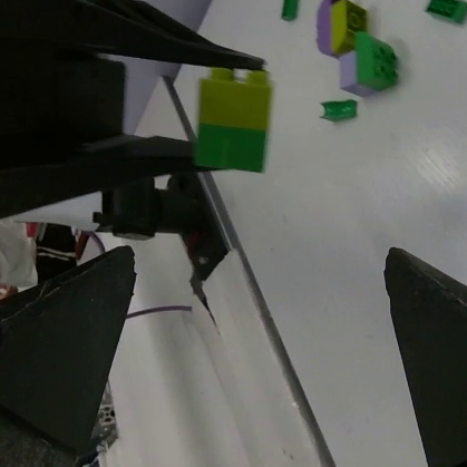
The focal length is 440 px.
Question: In the OpenGL convention, where the camera looks down the negative z axis, which object has a z value nearer to zero, the green brick at (x=224, y=147) or the yellow-green lego at (x=348, y=15)?
1: the green brick
2: the yellow-green lego
Answer: 1

Question: Suppose the yellow-green lego at (x=348, y=15) moved straight down the image without any sideways drift. Would it end up in the left half of the frame?
1: yes
2: no
Answer: 2

Question: If a plate must go to the left of both the yellow-green lego at (x=348, y=15) and the green brick at (x=224, y=147) in the image, which one must it go beside, the green brick at (x=224, y=147) or the yellow-green lego at (x=348, y=15)?
1: the yellow-green lego
2: the green brick
Answer: 2

Question: If paint floods the photo upward from the bottom, does the yellow-green lego at (x=348, y=15) stay clear of it longer than the green brick at (x=224, y=147)?
1: no
2: yes
Answer: 2

Question: Making a collage where they overlap and the real depth order is kept, which of the green brick at (x=224, y=147) or the yellow-green lego at (x=348, y=15) goes behind?
1: the green brick
2: the yellow-green lego
Answer: 2

